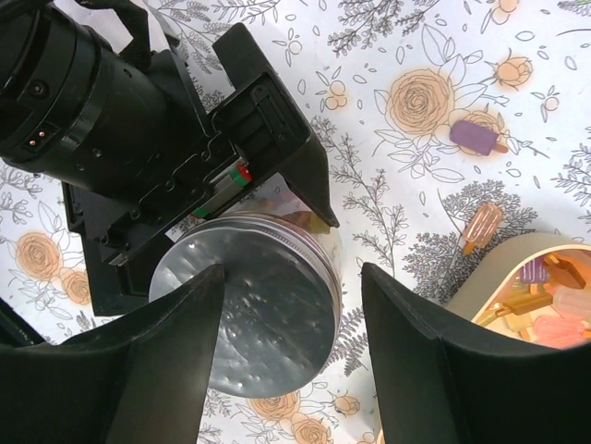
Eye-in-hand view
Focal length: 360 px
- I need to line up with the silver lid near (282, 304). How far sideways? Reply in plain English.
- Maybe 0.4 cm to the left.
